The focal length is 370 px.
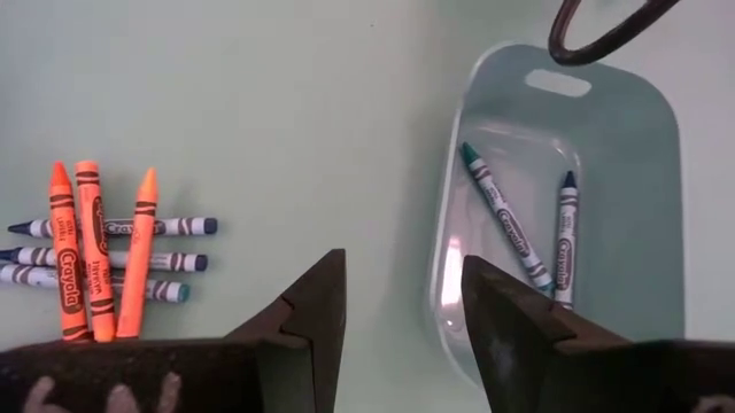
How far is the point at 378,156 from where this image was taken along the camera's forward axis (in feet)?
0.696

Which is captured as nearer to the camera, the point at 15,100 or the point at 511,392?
the point at 511,392

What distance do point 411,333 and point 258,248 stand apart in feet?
0.295

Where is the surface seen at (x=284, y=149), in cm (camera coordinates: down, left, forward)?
(-3.2, 4.9, 20.5)

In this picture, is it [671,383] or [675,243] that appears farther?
[675,243]

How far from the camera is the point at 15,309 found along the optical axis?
16.7cm

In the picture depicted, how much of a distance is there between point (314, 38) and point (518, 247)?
17.1cm

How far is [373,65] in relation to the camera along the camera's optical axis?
22.5 centimetres

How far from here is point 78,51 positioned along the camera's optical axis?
20.1cm

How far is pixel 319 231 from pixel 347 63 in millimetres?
103

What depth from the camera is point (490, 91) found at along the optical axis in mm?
199

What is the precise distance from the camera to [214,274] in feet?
0.605

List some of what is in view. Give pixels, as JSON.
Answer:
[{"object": "clear tray", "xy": [643, 172]}]

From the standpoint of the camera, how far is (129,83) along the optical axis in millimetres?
201

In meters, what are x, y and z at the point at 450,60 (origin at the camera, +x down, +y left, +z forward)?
(-0.093, -0.049, 0.233)

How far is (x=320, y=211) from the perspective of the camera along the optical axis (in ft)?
0.656

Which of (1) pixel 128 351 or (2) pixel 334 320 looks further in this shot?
(2) pixel 334 320

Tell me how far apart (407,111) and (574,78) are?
0.089 metres
